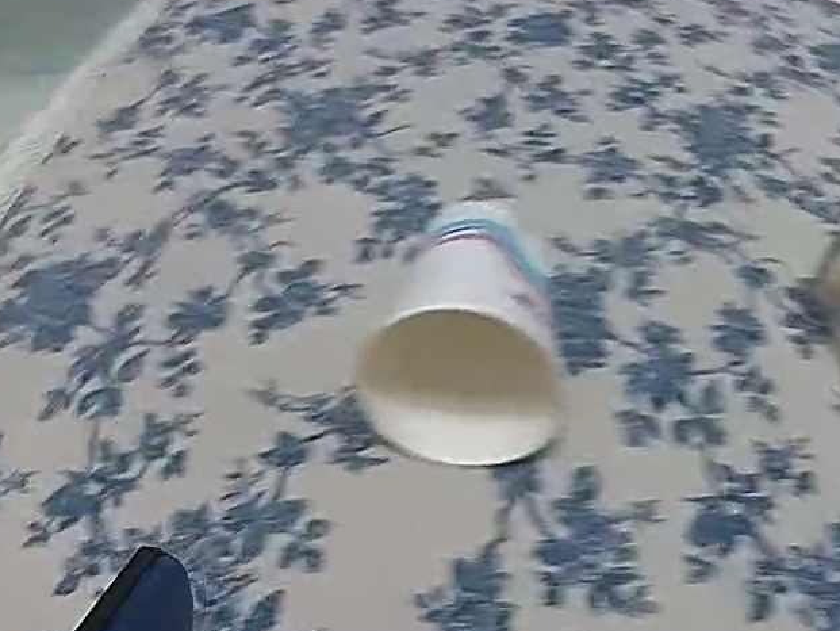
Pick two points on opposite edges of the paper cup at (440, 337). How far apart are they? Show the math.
Physical size ≈ 6.1 cm
Opposite edges: (366, 344), (552, 327)
Size in pixels = √((552 - 366)² + (344 - 327)²) = 187 px
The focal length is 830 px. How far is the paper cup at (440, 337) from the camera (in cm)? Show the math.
Depth = focal length × physical size / size in pixels = 830 × 6.1 / 187 = 27.1 cm
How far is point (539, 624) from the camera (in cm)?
25.0
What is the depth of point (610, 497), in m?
0.288
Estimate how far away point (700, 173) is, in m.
0.444
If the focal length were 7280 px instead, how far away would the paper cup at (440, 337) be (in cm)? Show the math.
Depth = focal length × physical size / size in pixels = 7280 × 6.1 / 187 = 237.5 cm
